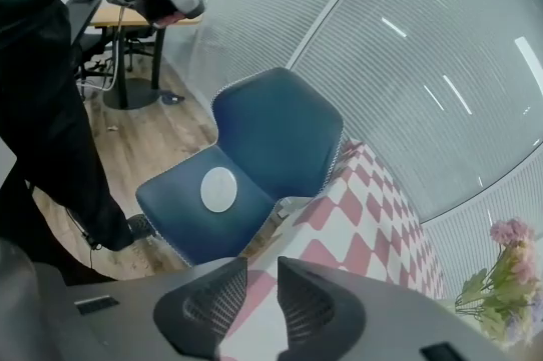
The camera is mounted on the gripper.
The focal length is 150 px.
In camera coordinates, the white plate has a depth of 54.4 cm.
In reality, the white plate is 13.2 cm wide.
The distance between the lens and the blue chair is 48.8 cm.
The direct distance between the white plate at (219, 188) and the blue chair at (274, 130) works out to 28.0 cm.
